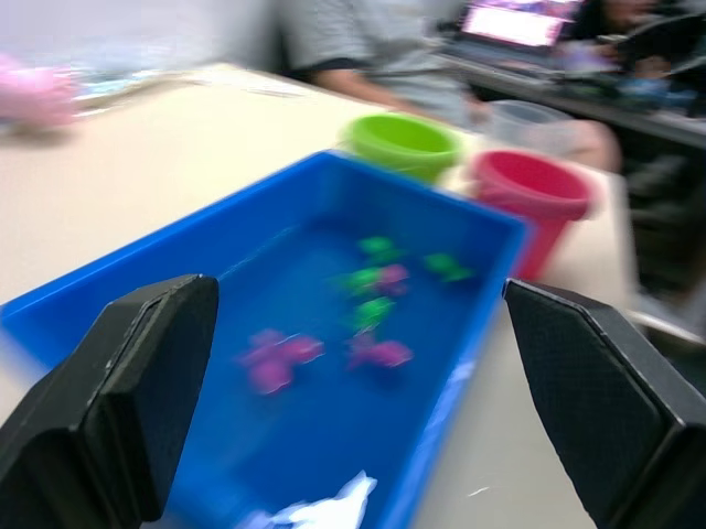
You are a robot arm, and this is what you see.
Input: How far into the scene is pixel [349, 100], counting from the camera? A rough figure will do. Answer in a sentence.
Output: It's 799 millimetres away.
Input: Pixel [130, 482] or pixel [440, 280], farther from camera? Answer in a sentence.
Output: I think pixel [440, 280].
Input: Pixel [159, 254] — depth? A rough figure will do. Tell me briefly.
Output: Somewhere near 256 millimetres.
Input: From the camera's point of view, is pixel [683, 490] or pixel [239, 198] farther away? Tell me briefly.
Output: Farther: pixel [239, 198]
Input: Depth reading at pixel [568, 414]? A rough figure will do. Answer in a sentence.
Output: I'd say 74 millimetres.
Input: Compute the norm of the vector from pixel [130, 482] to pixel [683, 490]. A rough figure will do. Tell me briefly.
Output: roughly 76 millimetres
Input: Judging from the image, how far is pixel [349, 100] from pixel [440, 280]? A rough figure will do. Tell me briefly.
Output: 552 millimetres or so.
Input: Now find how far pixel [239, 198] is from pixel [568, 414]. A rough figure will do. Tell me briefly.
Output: About 266 millimetres.
